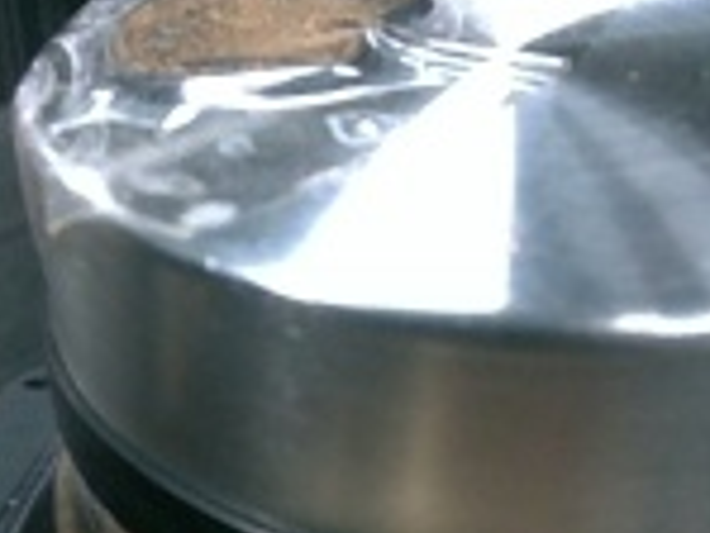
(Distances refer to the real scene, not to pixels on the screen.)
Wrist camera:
Please estimate how far pixel 517,245 lies from pixel 312,473. Tell me briefly.
17 mm
How far off is pixel 278,121 from whoever took this picture? Tell me briefly.
Pixel 278,121 sits about 67 mm away.
What's the distance from my viewpoint to pixel 111,387? Tell me briefly.
I'd say 62 mm.
What's the distance from my viewpoint to pixel 478,397? Tell me briefly.
Around 52 mm.
Camera distance of pixel 312,473? Tell me briefly.
56 mm from the camera.
